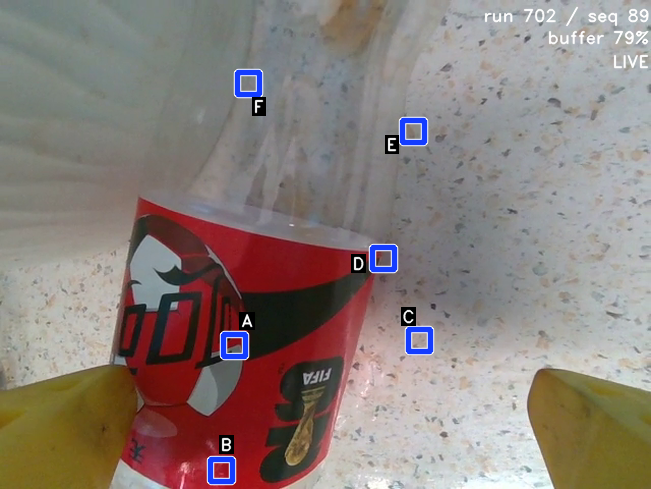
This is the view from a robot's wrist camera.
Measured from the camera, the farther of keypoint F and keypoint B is keypoint F.
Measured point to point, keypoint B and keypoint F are 0.13 m apart.
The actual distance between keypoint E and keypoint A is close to 0.09 m.
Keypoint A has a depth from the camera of 0.09 m.
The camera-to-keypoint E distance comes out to 0.14 m.
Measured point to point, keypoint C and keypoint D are 0.03 m apart.
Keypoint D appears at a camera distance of 0.14 m.
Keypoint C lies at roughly 0.14 m from the camera.
